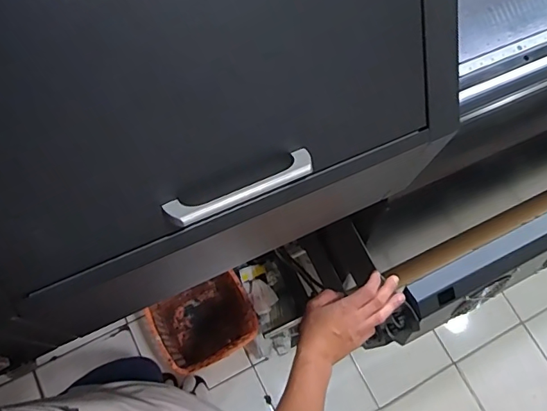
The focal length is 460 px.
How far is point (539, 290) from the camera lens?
69.69 inches

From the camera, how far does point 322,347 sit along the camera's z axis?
0.668m

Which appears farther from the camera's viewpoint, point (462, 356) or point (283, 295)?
point (462, 356)

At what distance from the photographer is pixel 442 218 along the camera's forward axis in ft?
3.582

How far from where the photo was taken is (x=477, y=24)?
681mm

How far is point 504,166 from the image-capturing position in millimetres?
1080

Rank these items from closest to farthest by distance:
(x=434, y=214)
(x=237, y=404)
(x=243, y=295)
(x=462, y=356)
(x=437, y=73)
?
(x=437, y=73) < (x=434, y=214) < (x=243, y=295) < (x=237, y=404) < (x=462, y=356)

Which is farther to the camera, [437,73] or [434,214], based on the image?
[434,214]

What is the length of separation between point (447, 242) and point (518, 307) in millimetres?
834

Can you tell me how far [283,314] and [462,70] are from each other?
0.937 m

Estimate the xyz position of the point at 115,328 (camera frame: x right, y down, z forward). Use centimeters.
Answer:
(-51.9, 40.4, 152.1)

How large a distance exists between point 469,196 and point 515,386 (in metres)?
0.953

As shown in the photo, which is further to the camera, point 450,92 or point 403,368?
point 403,368

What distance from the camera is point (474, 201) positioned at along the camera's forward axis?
1.091m

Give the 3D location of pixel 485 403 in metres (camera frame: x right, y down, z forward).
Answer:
(0.745, 0.698, 1.632)

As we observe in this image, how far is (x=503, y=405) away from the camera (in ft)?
5.332

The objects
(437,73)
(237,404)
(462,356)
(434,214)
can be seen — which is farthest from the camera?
(462,356)

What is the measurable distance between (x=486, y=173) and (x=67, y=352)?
1333 mm

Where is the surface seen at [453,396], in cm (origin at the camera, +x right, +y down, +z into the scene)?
(61.6, 65.3, 158.5)

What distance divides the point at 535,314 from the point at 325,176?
5.549ft

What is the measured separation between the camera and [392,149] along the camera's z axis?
1.324ft

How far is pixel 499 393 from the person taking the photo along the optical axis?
1.641 m

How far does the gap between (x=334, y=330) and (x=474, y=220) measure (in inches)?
23.17
